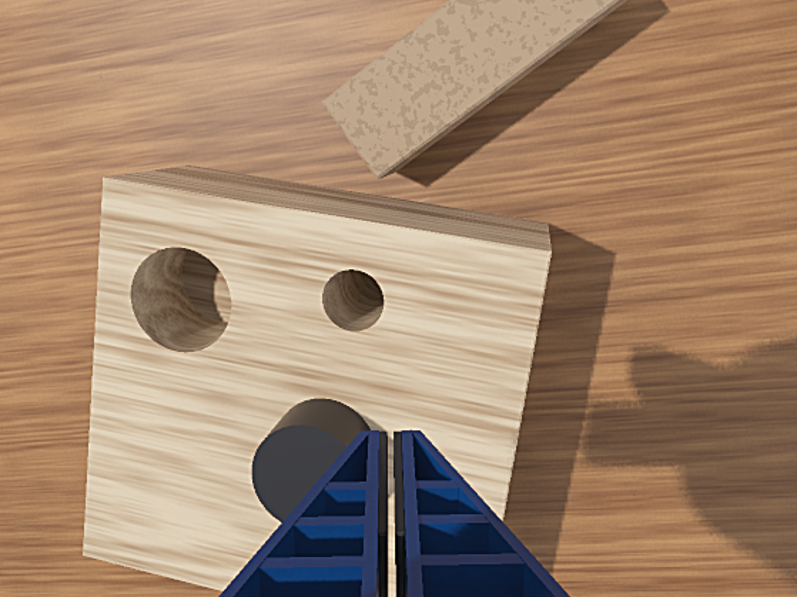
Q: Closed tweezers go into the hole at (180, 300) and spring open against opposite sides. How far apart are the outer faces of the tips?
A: about 3 centimetres
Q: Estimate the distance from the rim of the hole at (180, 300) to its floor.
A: about 3 centimetres
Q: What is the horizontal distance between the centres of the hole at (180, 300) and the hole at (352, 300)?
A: about 5 centimetres
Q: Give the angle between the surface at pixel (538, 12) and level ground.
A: about 0°
